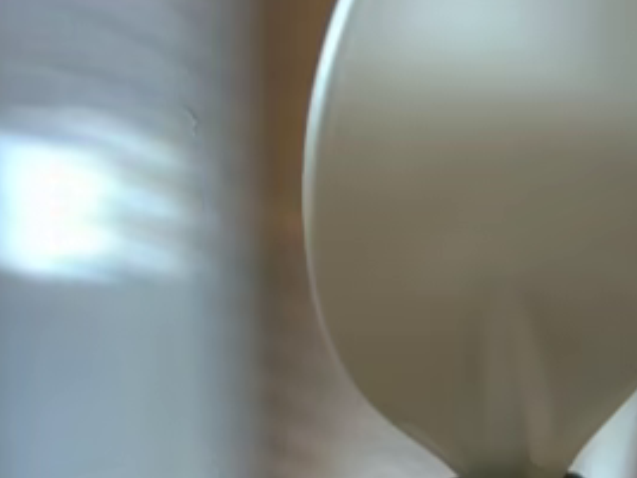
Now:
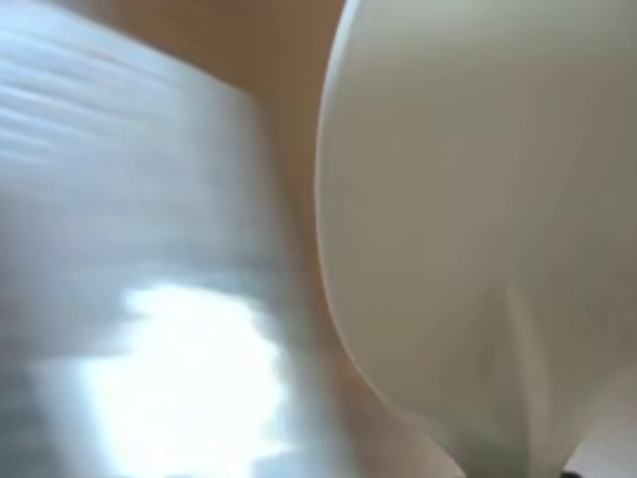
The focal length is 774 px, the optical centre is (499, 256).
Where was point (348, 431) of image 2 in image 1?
[256, 277]
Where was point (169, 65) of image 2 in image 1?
out of view
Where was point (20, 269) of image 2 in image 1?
out of view
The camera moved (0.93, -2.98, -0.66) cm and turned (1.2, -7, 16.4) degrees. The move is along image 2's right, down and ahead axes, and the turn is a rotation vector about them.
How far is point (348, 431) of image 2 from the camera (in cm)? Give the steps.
Match in image 1: (256, 277)
Lens distortion: small
Corrected for the turn = (256, 277) rotated by (-1.2, 7, -16.4) degrees = (372, 345)
Shift in y = 345 - 431 = -86 px
Pixels from centre = 345 - 256 = 89 px
Depth = (focal length * move down - pixels from centre * move ahead) / shift = (774 * (-2.98) - 89 * (-0.66)) / (-86) = (-2306.52 - (-58.74)) / (-86) = -2247.78 / (-86) = 26.1 cm
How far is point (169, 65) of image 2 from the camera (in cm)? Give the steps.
Match in image 1: out of view, so can't triangulate
Depth by eye: about 26.1 cm
